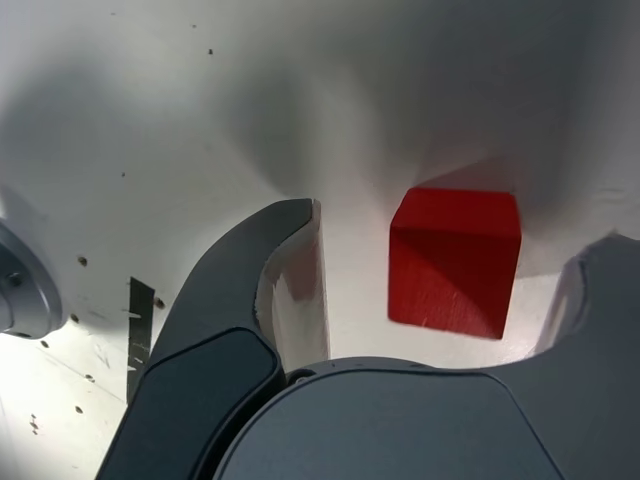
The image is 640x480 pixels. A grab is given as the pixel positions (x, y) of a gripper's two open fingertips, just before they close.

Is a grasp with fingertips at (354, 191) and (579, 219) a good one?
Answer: Yes

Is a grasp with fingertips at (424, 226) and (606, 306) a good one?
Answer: No

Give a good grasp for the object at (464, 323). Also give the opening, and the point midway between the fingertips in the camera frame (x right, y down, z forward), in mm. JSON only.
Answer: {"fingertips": [[375, 234], [541, 255]], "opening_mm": 63, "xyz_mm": [54, 1, 154]}

